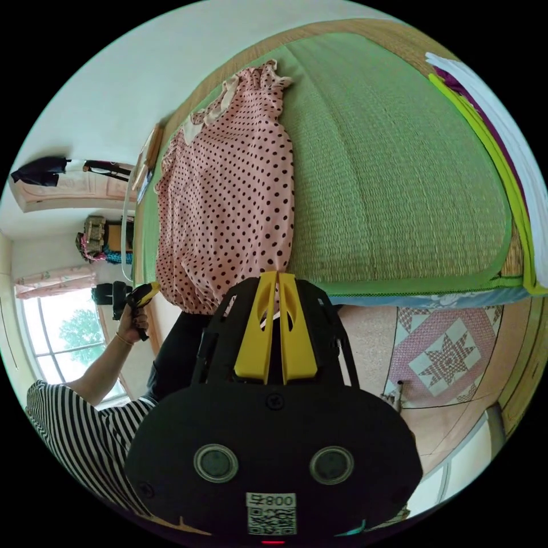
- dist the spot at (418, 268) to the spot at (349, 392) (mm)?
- 160 millimetres
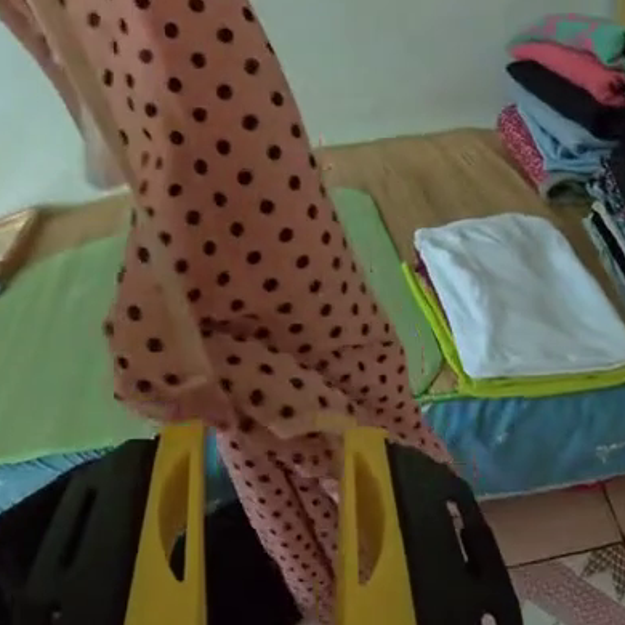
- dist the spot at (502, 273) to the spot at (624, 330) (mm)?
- 284 millimetres
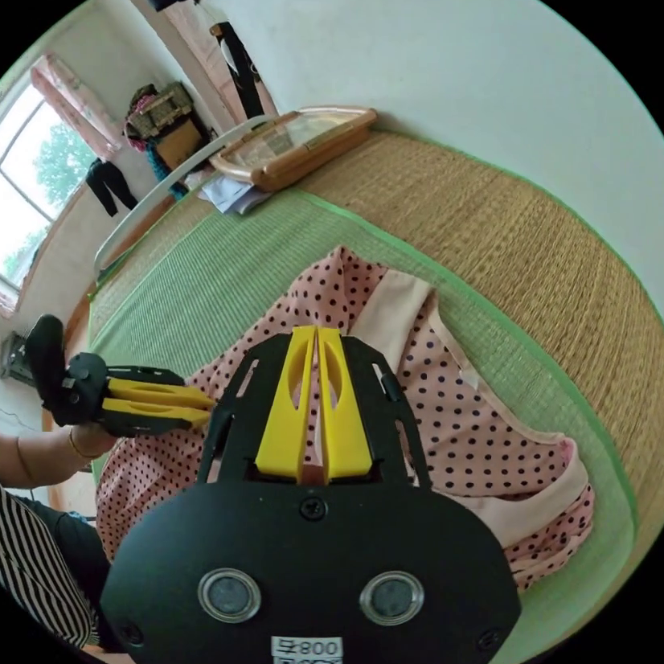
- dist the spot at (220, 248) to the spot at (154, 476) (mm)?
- 455 millimetres
